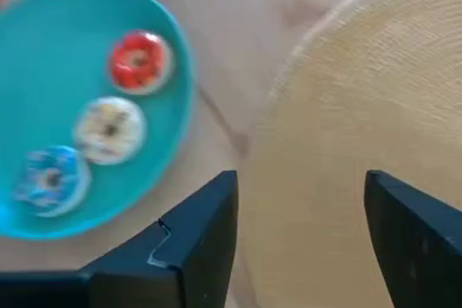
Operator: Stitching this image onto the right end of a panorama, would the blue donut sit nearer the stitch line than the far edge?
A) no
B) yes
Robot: B)
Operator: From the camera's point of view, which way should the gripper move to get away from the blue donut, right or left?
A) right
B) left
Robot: A)
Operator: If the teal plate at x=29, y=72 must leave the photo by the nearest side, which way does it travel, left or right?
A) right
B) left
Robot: B)
